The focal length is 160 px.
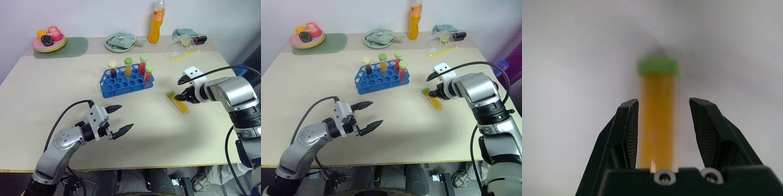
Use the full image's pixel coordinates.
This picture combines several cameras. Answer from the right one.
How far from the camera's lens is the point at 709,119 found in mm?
72

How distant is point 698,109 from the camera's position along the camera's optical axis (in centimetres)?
8.8

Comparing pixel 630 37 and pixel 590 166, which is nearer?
pixel 590 166

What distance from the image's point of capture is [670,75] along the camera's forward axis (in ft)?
0.46

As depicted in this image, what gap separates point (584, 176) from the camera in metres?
0.06

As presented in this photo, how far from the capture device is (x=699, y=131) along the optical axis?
3.33 inches

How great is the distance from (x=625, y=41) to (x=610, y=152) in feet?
0.36

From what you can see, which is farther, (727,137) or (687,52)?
(687,52)

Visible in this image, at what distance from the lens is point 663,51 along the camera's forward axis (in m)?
0.14

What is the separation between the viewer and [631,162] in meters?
0.07

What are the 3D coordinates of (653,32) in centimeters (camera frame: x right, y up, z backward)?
(0.2, 5.9, -14.6)

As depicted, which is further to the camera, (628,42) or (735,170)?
(628,42)

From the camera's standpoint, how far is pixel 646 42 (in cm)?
14.5

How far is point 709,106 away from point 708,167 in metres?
0.03

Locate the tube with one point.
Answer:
[658,90]

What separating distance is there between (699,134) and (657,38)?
0.10 metres

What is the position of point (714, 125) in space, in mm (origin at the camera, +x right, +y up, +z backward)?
(27, -12, -69)

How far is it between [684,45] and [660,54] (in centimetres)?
2.4
